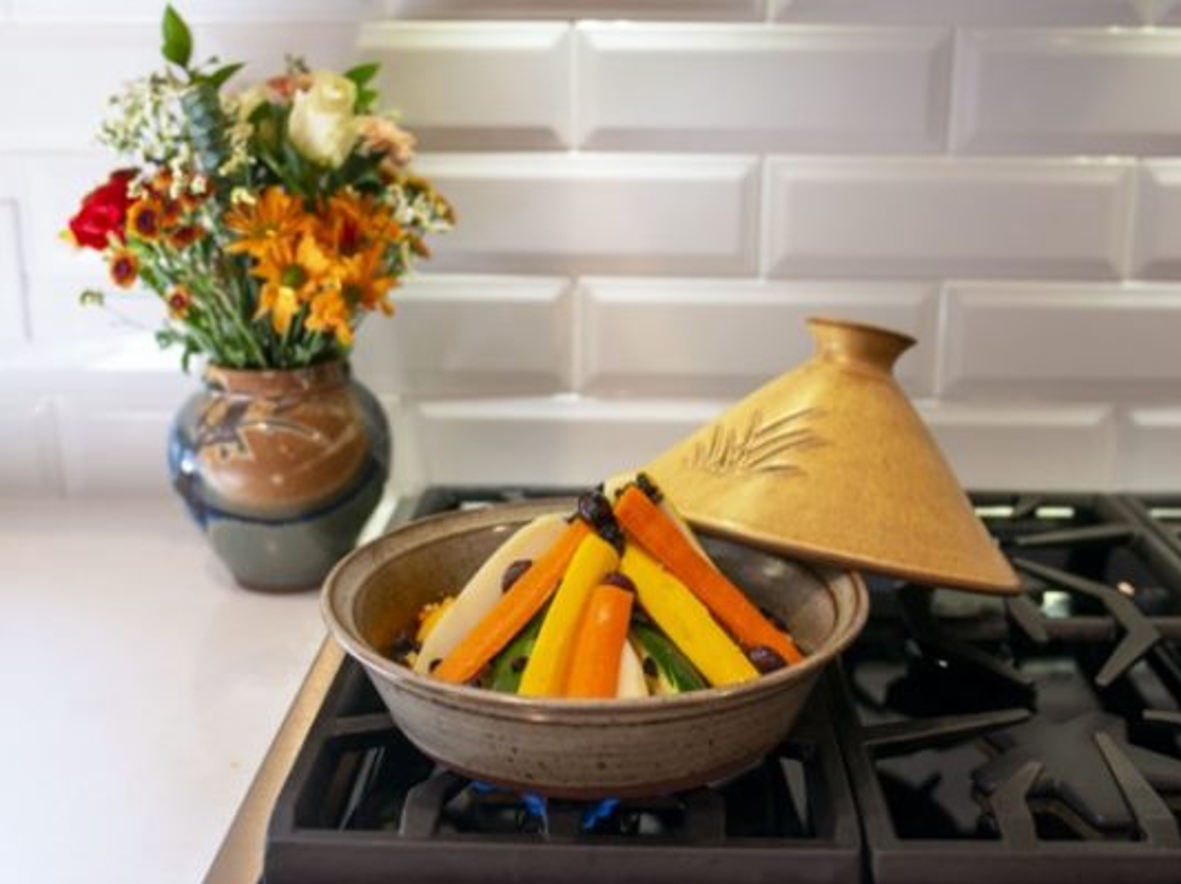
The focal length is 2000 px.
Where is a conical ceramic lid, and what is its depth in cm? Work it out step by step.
Pixel: (836, 470)
Endpoints: (707, 426), (1013, 577)
Size in the image = sqrt((1013 - 707)**2 + (577 - 426)**2) = 341 px
Actual size ~ 19.8 cm
Depth = focal length * actual size / size in the image = 2000 * 19.8 / 341 = 116.1 cm
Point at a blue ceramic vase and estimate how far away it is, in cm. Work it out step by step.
Pixel: (280, 468)
Endpoints: (269, 588), (291, 371)
Size in the image = sqrt((291 - 269)**2 + (588 - 371)**2) = 218 px
Actual size ~ 14.0 cm
Depth = focal length * actual size / size in the image = 2000 * 14.0 / 218 = 128.4 cm
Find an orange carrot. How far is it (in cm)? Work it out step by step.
Pixel: (699, 574)
Endpoints: (621, 497), (792, 663)
Size in the image = sqrt((792 - 621)**2 + (663 - 497)**2) = 238 px
Actual size ~ 13.0 cm
Depth = focal length * actual size / size in the image = 2000 * 13.0 / 238 = 109.2 cm
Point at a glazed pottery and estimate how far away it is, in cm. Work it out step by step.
Pixel: (561, 723)
Endpoints: (331, 630), (805, 696)
Size in the image = sqrt((805 - 331)**2 + (696 - 630)**2) = 479 px
Actual size ~ 23.6 cm
Depth = focal length * actual size / size in the image = 2000 * 23.6 / 479 = 98.5 cm
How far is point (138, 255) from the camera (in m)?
1.25
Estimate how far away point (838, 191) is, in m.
1.41
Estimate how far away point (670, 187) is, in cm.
140.6
